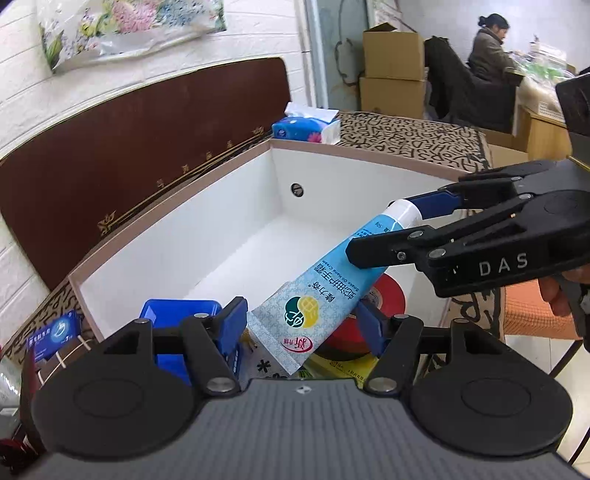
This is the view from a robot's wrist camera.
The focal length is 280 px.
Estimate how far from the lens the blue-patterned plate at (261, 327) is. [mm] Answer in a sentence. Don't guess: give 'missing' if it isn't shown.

missing

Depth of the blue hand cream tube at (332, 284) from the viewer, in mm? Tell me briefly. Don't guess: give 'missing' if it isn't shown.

Close to 137 mm.

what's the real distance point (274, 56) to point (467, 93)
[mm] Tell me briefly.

Close to 1409 mm.

